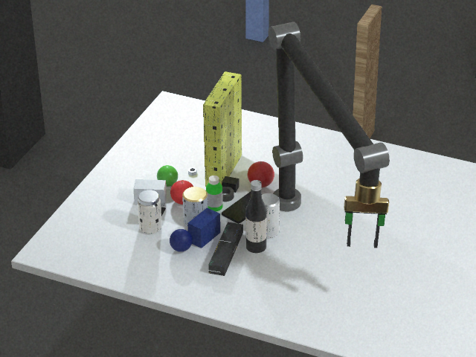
Estimate how far from the lens the box at pixel <225, 248> is. (Unit: metres) Answer in a sentence.
Answer:
That's 3.87 m.
Find the distance between the jar at pixel <149, 212> and the camera. (Unit: metres) Answer in a sentence.
Answer:
It's 3.93 m away.
I'd like the distance from the camera to point <459, 79>. (Unit: metres) Tell me briefly.
Answer:
About 6.25 m.
